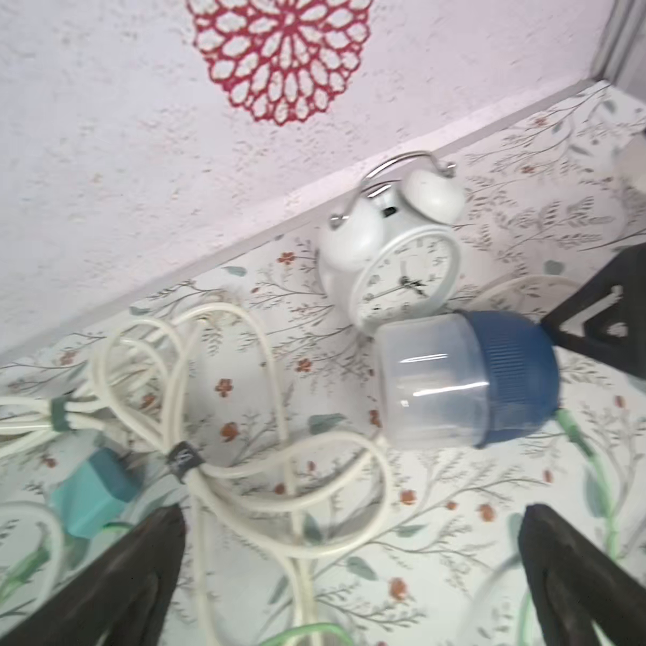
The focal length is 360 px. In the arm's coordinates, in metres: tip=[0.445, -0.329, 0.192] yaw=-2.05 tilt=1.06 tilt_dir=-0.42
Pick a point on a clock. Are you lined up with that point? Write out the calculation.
Clock: pixel (388, 245)
Where the gripper would land if it went straight down: (390, 555)
Gap right in the picture ≈ 0.012 m
Gap up in the picture ≈ 0.147 m
Picture right, in the arm's axes = (cos(yaw), sin(yaw)) = (cos(-2.05), sin(-2.05)) = (-0.461, -0.887)
Picture up, in the arm's axes = (-sin(yaw), cos(yaw)) = (0.887, -0.461)
Move = gap right · picture right + gap up · picture up = 0.012 · (-0.461, -0.887) + 0.147 · (0.887, -0.461) = (0.125, -0.078) m
Target = tip + move = (0.445, -0.329) + (0.125, -0.078) = (0.570, -0.407) m
Length of the move = √(0.125² + (-0.078)²) = 0.147 m
Lined up (within 0.02 m)? 0.147 ≥ 0.02, so no
